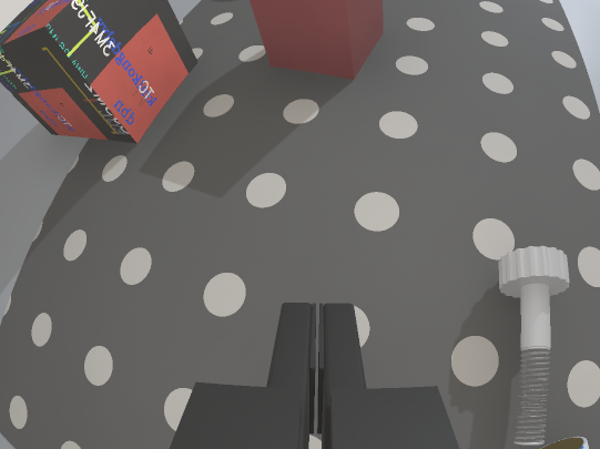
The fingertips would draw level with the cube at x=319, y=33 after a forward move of 8.9 cm.
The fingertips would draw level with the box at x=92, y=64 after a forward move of 6.4 cm.
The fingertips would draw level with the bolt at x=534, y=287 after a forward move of 0.6 cm.
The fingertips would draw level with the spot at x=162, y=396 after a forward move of 0.7 cm.
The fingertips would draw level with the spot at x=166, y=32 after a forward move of 10.8 cm.
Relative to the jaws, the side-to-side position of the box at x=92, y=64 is 10.0 cm left.
